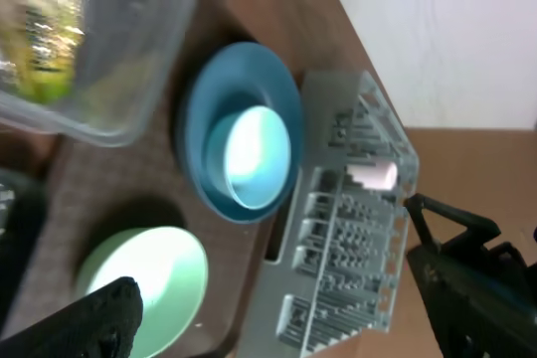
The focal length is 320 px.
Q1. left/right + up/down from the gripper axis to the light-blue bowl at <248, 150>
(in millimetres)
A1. left: 45 mm and down: 79 mm

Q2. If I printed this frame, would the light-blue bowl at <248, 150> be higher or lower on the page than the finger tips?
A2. higher

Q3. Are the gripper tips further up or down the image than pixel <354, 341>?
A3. up

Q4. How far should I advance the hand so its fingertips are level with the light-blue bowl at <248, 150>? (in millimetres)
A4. 323 mm

